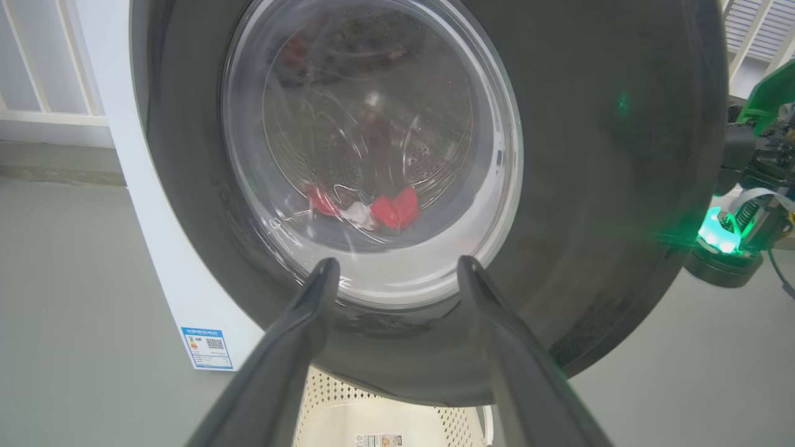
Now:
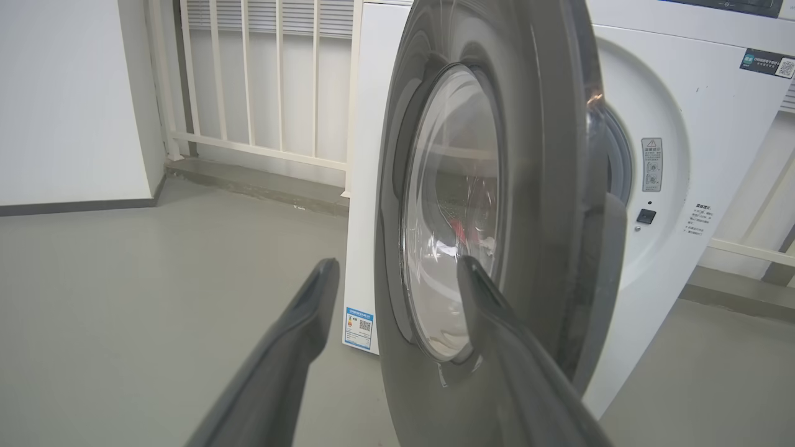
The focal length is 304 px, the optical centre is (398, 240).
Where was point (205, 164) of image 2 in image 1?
out of view
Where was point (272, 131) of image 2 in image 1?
[71, 89]
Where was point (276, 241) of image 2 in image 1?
[100, 242]
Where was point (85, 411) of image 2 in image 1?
out of view
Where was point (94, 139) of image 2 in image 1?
out of view
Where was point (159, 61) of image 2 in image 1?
out of view
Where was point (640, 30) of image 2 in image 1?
out of view
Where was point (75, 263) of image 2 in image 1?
out of view
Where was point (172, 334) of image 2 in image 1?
out of view
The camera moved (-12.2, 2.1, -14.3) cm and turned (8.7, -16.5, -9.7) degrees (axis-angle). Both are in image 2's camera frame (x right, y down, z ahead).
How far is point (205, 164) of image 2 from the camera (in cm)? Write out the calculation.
Same point in image 1: out of view, so can't triangulate
Depth ~ 189.5 cm
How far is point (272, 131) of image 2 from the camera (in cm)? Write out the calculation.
Same point in image 1: (71, 89)
Lens distortion: too large to triangulate
Depth ~ 164.1 cm
